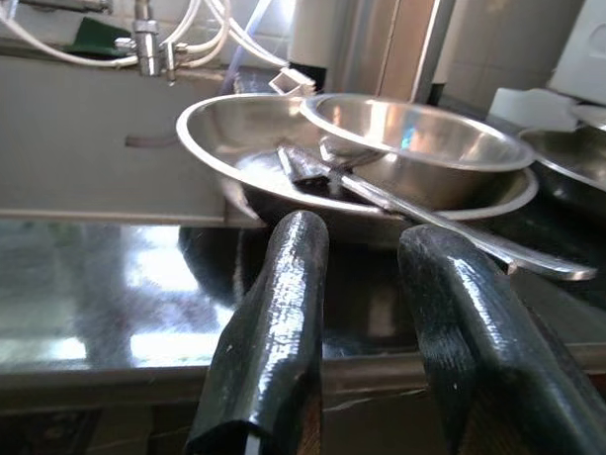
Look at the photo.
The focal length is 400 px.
Estimate, in the real 3D scene, the distance from point (310, 283) to point (599, 192).
A: 46.4 centimeters
B: 22.2 centimeters
C: 10.6 centimeters
D: 5.1 centimeters
B: 22.2 centimeters
Camera distance of point (132, 142)?
A: 213.3 centimeters
B: 54.6 centimeters
C: 421.6 centimeters
D: 108.0 centimeters
B: 54.6 centimeters
Is the camera more than 10 centimeters away from point (435, 234)?
A: No
B: Yes
A: No
So how far away from us is point (578, 138) in this picture?
A: 28.2 centimeters
B: 15.5 centimeters
C: 8.6 centimeters
A: 28.2 centimeters
